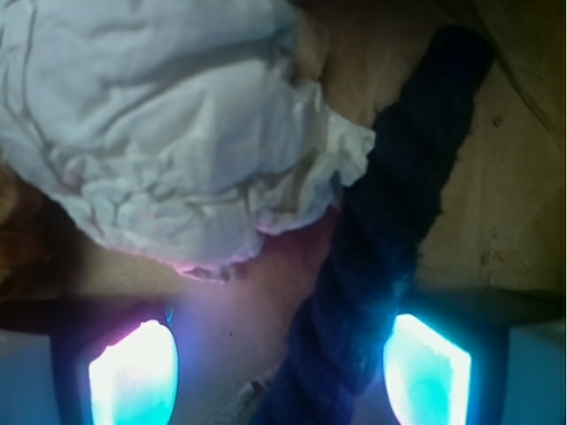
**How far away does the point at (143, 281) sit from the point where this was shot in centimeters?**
6.8 cm

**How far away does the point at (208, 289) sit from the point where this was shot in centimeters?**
6.7 cm

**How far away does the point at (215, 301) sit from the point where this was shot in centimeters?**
6.7 cm

